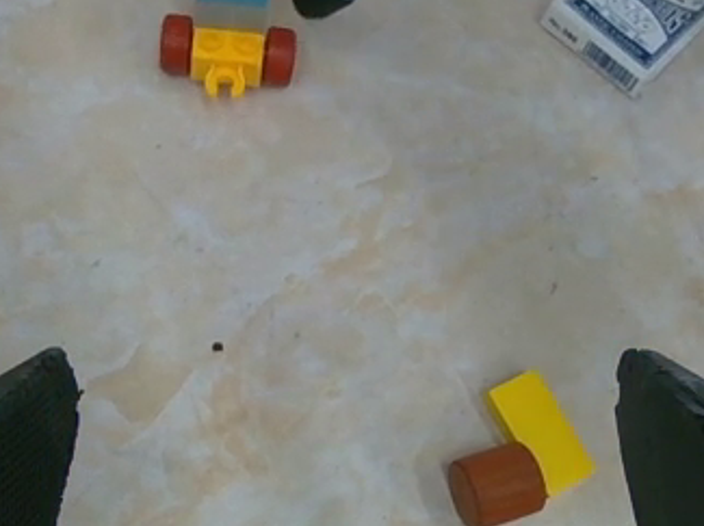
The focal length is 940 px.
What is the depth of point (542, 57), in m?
0.48
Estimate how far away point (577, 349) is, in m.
0.42
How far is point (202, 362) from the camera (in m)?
0.39
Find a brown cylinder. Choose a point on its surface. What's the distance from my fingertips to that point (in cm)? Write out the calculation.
Where the fingertips would meet: pixel (346, 375), depth ≈ 14.9 cm
Brown cylinder: pixel (494, 479), depth ≈ 36.4 cm
Ahead = object depth - fingertip depth = 36.4 - 14.9 = 21.5 cm
Right of the fingertips ≈ 5.8 cm
Down from the fingertips ≈ 6.9 cm
Distance = sqrt(ahead^2 + right^2 + down^2) = sqrt(21.5^2 + 5.8^2 + 6.9^2) = 23.3 cm
